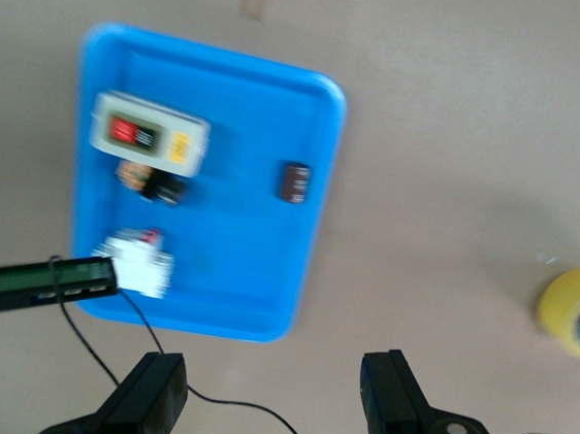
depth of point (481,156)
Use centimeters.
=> about 46.8 cm
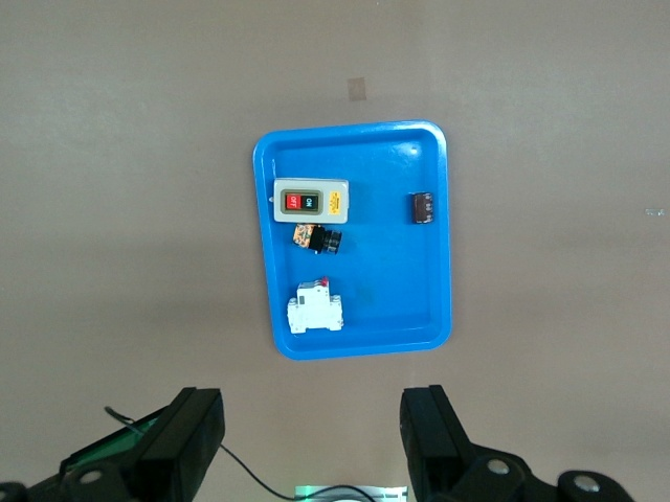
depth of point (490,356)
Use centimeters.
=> about 64.4 cm
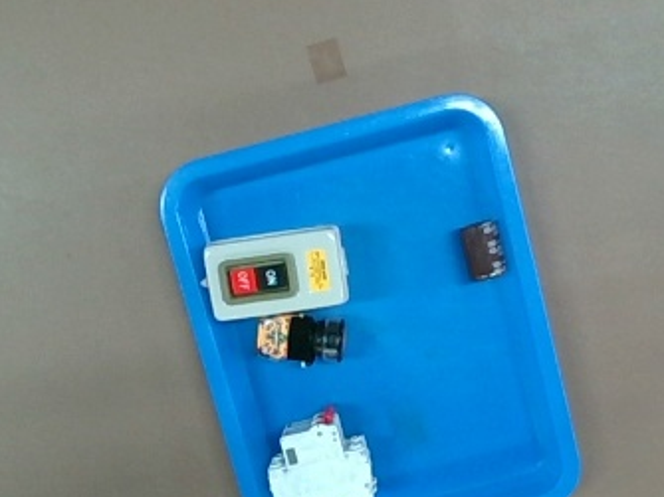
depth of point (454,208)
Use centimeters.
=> about 60.0 cm
